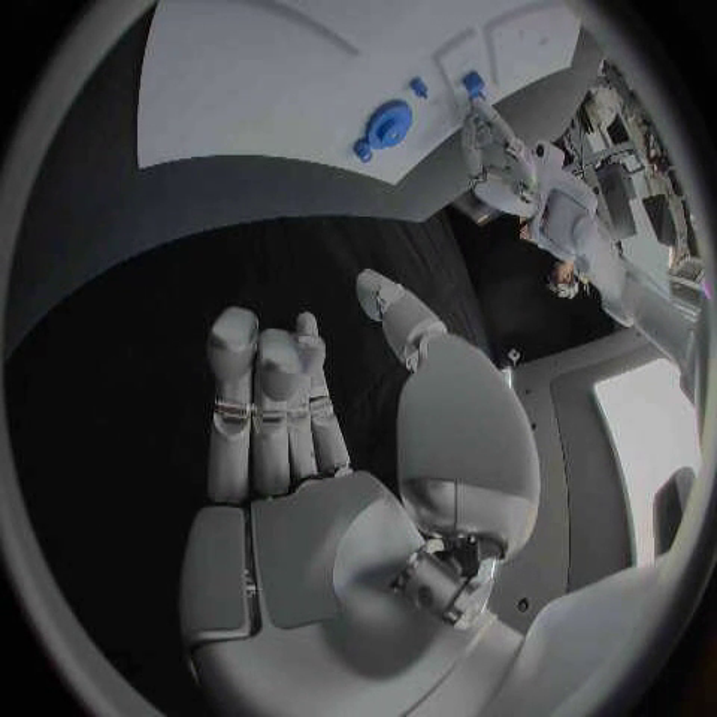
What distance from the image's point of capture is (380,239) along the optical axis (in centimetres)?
99.5

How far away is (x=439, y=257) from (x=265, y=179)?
76.07 inches

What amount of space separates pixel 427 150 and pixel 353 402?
2.039 ft

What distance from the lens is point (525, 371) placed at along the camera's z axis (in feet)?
8.688

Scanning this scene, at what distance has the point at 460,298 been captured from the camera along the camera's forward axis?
208.6cm

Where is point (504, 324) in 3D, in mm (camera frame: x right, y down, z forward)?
(2382, -428, 2636)

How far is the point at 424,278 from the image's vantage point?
54.98 inches

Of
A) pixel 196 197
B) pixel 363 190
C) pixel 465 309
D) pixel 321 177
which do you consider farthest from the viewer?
pixel 465 309

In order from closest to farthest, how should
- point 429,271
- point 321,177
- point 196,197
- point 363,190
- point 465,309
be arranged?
point 196,197 → point 321,177 → point 363,190 → point 429,271 → point 465,309

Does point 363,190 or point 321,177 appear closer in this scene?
point 321,177

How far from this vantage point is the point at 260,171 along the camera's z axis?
0.166 meters

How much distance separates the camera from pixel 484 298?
262.1 centimetres

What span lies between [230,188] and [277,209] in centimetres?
9.1

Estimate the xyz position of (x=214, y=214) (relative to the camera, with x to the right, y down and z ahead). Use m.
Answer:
(-0.157, -0.132, 0.177)

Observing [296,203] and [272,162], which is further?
[296,203]

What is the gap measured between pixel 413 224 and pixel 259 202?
1.448 m

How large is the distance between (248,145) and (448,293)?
1993 mm

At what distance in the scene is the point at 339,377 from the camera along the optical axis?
69.1 cm

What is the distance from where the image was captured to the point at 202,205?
0.154 meters

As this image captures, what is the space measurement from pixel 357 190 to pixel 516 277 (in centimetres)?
322.0

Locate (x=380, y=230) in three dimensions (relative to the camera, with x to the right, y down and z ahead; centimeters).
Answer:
(15.2, -55.6, 100.9)

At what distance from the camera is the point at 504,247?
2246 millimetres

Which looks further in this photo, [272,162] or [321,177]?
[321,177]
